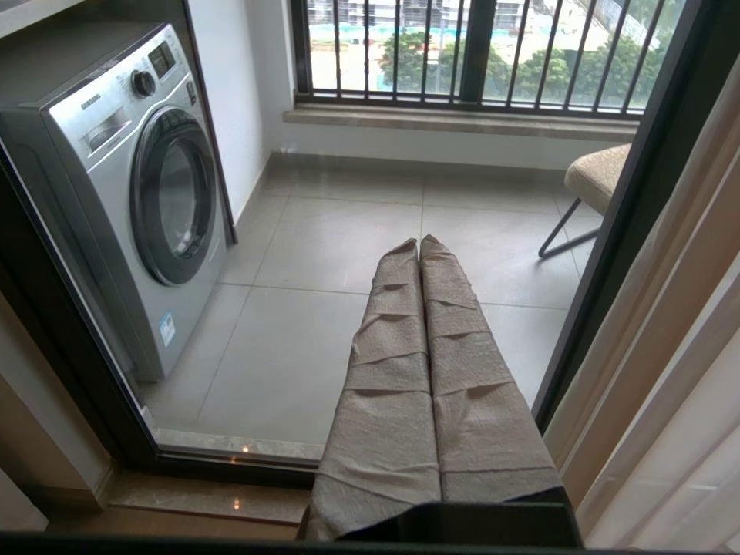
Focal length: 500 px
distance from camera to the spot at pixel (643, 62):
1.88 m
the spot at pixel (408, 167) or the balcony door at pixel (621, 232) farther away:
the spot at pixel (408, 167)
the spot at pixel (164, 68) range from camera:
1.24 m
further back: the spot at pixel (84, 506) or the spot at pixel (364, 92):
the spot at pixel (364, 92)
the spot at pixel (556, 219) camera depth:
1.95 m
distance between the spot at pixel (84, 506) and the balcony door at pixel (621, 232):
1.23 m
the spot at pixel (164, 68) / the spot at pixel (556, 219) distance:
1.46 m
